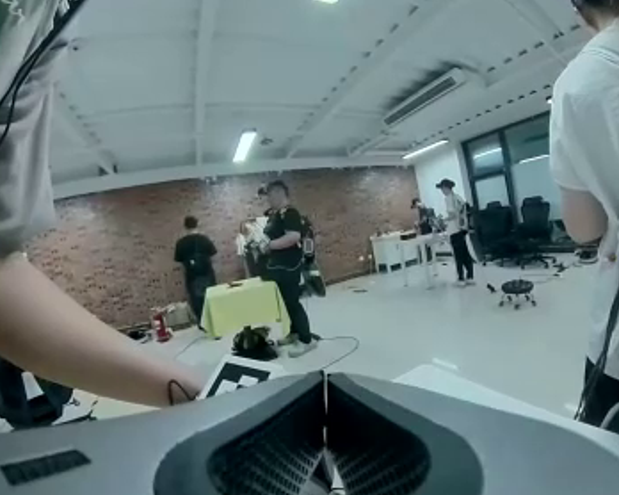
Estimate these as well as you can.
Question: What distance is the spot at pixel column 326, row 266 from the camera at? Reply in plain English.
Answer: 493 cm, roughly.

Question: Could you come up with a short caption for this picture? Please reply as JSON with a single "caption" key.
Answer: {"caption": "Several people at work in a bright room with a brick wall, seen from a gripper's camera"}

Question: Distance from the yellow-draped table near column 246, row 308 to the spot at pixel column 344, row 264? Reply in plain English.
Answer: Around 299 cm, point to point.

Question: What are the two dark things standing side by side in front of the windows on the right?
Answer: Black office chairs

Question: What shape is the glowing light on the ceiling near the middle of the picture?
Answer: It is a long, narrow rectangle.

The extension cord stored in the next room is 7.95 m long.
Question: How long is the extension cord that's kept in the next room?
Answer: 7.95 m

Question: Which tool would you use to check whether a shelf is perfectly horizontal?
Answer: A spirit level

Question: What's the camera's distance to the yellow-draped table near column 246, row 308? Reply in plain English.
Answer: Close to 224 cm.

